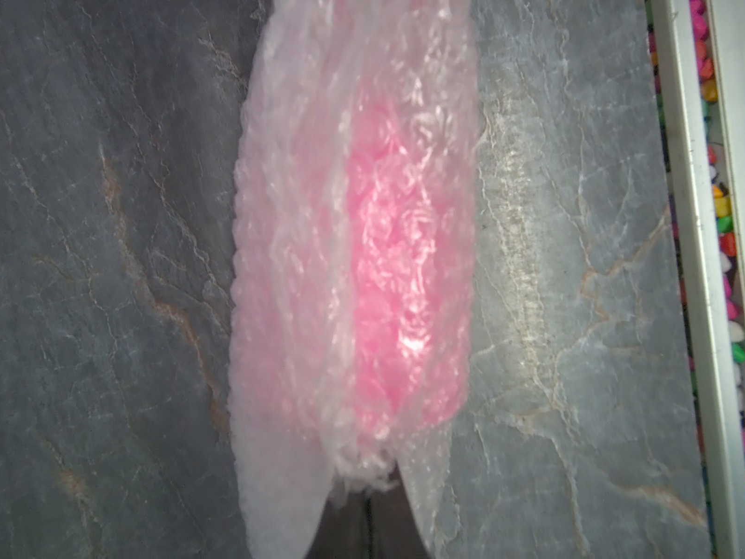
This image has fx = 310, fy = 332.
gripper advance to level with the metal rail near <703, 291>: 2.9 inches.
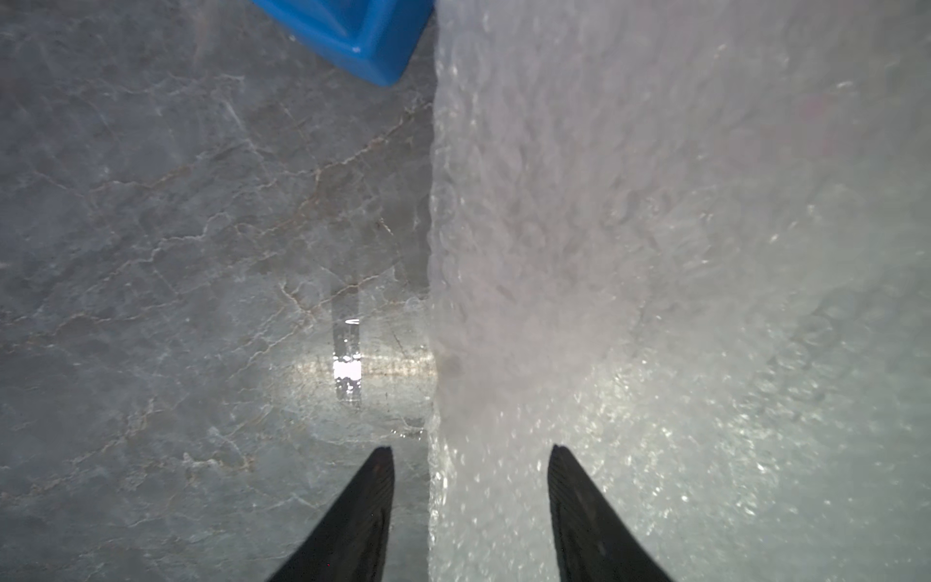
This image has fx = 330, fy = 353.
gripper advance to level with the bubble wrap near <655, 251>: 2.0 inches.
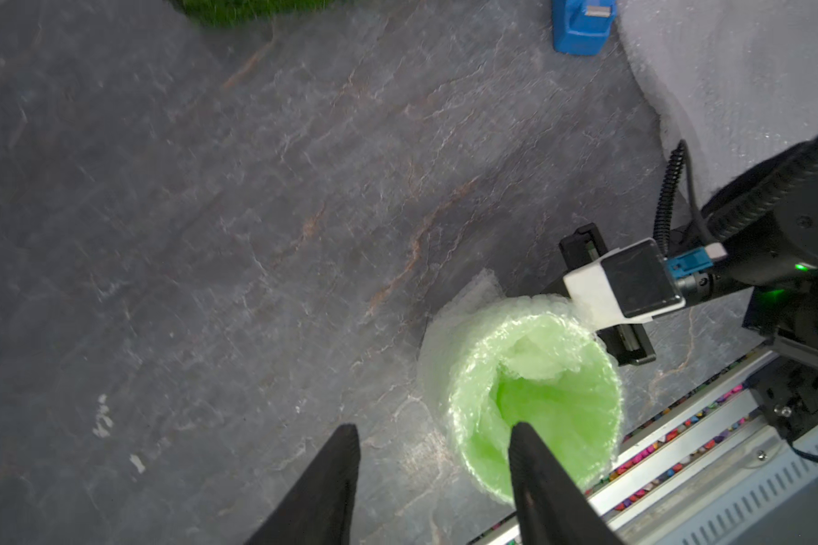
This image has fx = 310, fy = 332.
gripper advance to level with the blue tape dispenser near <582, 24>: 12.6 inches.
